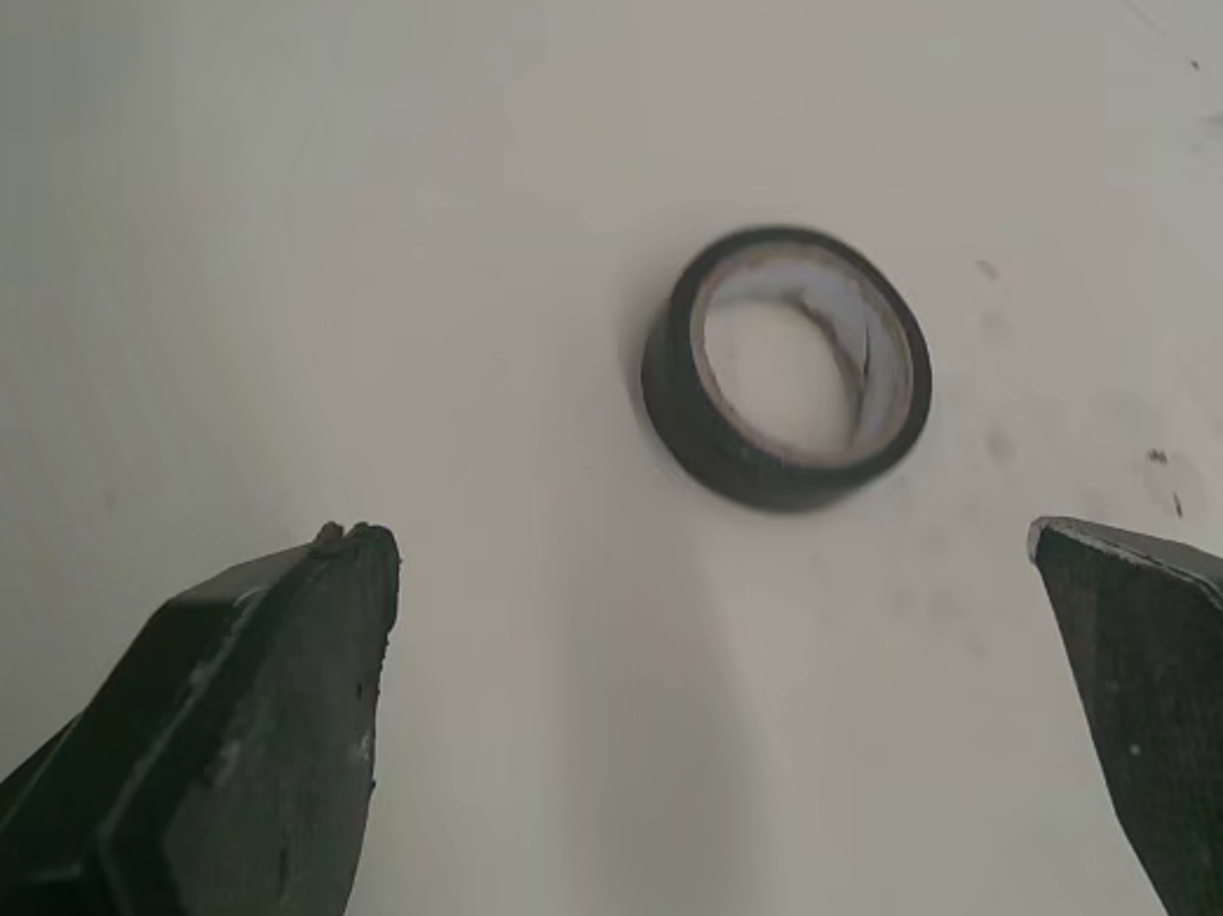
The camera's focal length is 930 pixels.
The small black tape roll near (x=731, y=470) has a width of 2 inches.
